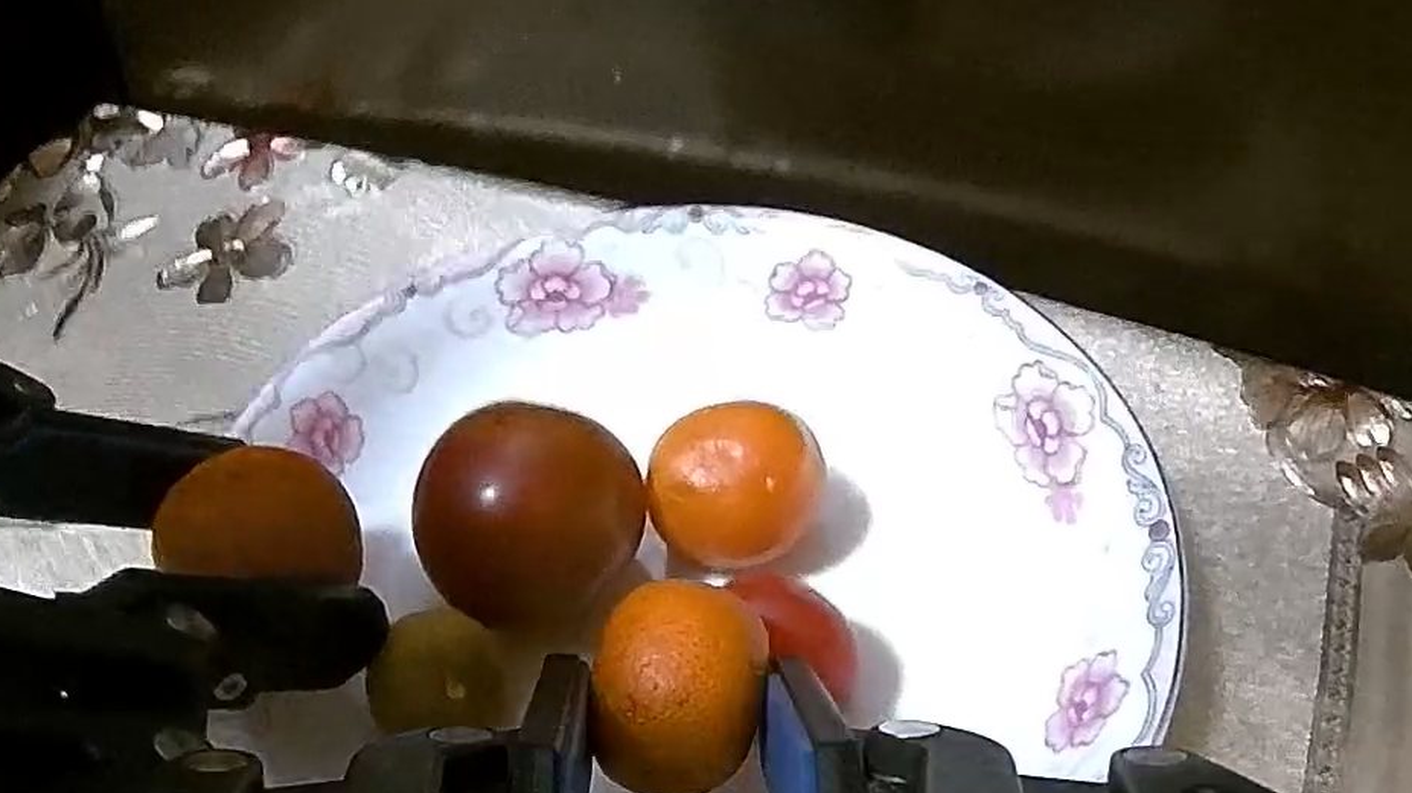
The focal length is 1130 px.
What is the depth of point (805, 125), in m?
0.267
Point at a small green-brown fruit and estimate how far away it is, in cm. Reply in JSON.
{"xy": [439, 667], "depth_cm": 18.0}
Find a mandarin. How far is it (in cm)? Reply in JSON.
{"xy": [736, 484], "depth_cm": 19.7}
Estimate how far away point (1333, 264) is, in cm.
22.5
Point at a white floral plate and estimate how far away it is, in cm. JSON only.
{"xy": [984, 557], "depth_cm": 20.2}
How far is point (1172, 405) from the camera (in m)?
0.230
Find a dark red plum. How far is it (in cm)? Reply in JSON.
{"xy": [530, 515], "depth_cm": 18.6}
